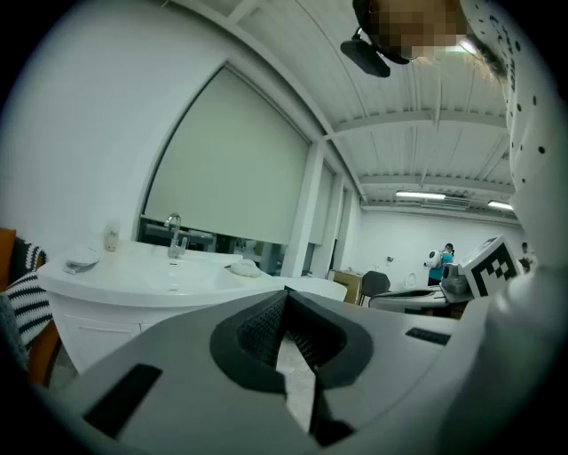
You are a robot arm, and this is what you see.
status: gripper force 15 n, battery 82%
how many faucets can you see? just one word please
one
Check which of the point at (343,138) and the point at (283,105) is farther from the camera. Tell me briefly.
The point at (343,138) is further away.
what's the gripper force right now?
15 n
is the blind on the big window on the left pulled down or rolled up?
pulled down
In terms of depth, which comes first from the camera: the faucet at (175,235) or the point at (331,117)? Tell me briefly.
Should be the faucet at (175,235).
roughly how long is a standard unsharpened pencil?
it's about 19 cm long.
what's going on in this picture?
a gripper with dark jaws holds a flat metallic piece in a bright white room with a sink, a large window and some people around.
